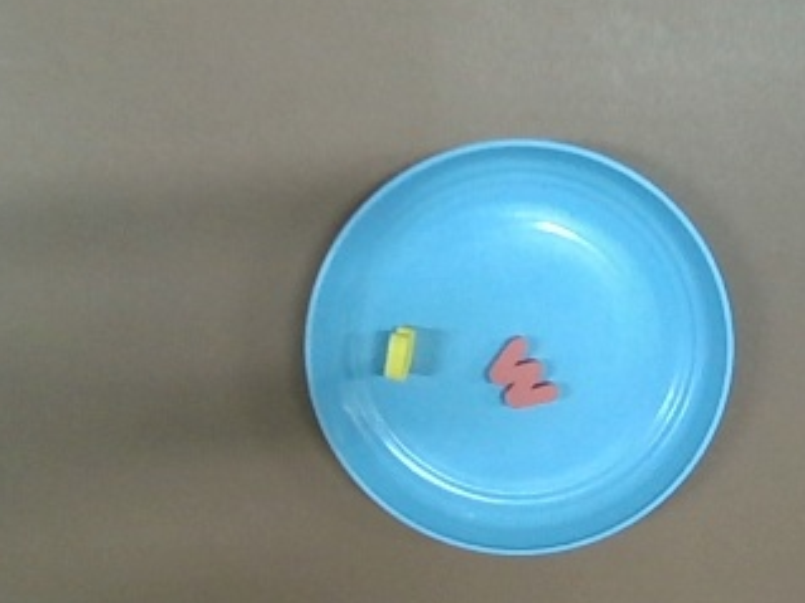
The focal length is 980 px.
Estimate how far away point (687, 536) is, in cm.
49.3
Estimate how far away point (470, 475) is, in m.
0.478
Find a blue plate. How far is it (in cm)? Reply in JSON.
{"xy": [543, 243], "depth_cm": 46.1}
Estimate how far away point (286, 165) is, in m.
0.461
